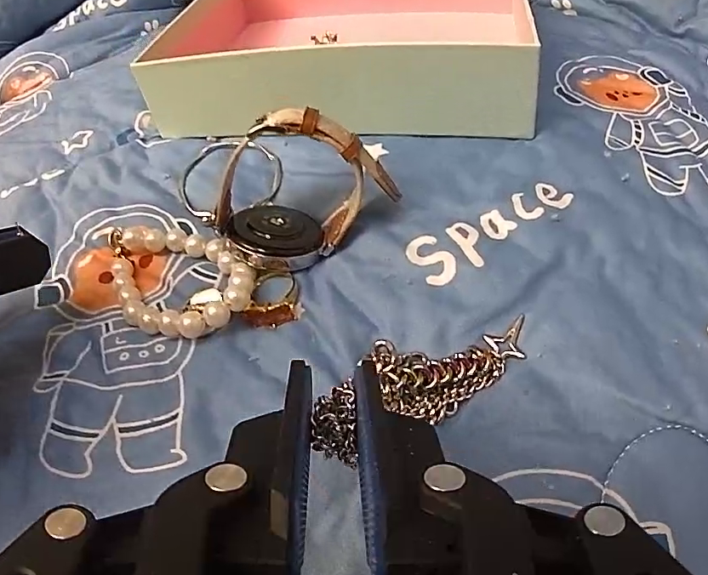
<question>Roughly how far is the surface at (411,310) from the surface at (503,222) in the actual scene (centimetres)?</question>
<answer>5.4 cm</answer>
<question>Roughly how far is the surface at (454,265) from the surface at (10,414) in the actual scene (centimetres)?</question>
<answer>17.7 cm</answer>
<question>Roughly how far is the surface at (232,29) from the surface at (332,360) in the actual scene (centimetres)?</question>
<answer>27.2 cm</answer>
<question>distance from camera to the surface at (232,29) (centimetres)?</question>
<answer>33.3 cm</answer>
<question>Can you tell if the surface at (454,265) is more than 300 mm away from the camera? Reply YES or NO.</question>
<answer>NO</answer>
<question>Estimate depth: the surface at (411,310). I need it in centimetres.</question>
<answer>18.2 cm</answer>
